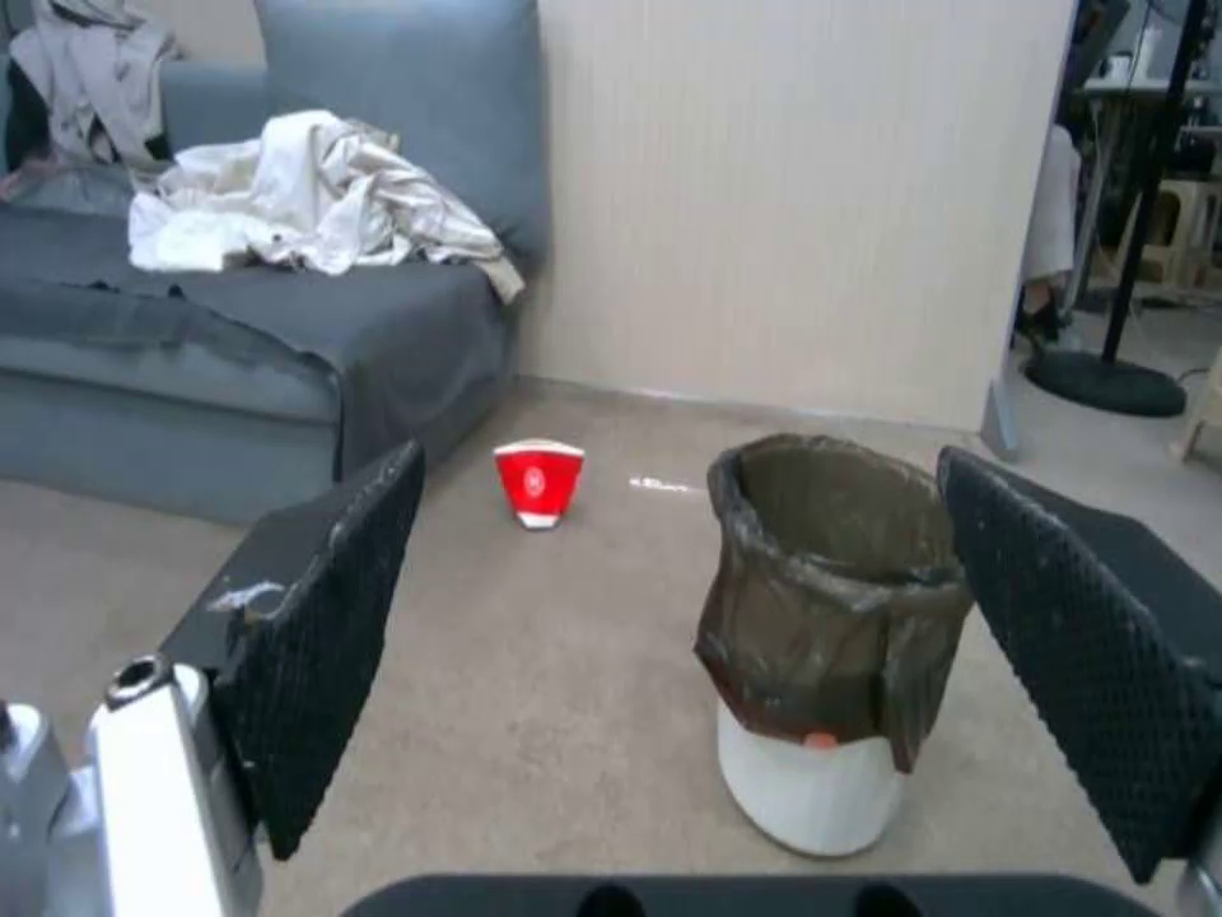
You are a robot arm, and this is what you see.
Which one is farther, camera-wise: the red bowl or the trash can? the red bowl
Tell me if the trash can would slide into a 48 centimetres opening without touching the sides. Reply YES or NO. YES
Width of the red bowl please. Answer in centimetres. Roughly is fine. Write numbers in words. thirteen centimetres
